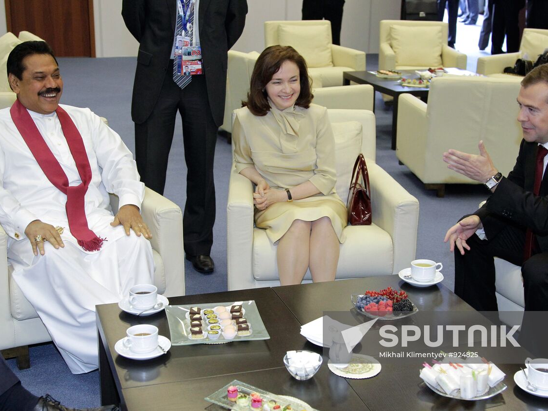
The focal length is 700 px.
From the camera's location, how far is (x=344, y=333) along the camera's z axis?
2.10 metres

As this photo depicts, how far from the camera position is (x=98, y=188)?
3283 millimetres

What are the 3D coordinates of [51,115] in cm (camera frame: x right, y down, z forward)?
(-100, -40, 318)

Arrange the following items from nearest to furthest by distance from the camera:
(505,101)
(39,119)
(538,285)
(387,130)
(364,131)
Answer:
1. (538,285)
2. (39,119)
3. (364,131)
4. (505,101)
5. (387,130)

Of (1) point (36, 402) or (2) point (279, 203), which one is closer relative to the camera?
(1) point (36, 402)

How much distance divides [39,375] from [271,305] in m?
1.08

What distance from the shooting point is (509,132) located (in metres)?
5.01

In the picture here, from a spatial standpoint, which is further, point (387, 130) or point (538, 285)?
point (387, 130)

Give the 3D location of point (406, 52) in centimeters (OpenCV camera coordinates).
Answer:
(152, -175, 798)

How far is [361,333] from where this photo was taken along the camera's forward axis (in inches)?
85.6

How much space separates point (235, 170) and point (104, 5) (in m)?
8.09

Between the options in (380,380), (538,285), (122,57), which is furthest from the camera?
(122,57)

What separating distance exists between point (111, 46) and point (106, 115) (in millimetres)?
4107

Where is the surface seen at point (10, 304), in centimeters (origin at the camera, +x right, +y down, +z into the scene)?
(-103, 39, 278)

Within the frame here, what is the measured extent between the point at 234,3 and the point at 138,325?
7.22ft

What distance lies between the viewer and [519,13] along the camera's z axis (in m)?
11.0

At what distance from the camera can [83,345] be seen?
2.82m

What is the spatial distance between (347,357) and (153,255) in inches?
47.9

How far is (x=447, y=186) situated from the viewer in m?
5.55

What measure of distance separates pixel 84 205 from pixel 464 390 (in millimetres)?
1893

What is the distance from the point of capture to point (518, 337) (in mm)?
2919

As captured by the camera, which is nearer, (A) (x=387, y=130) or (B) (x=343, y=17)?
(A) (x=387, y=130)

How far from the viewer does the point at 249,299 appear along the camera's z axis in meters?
2.51
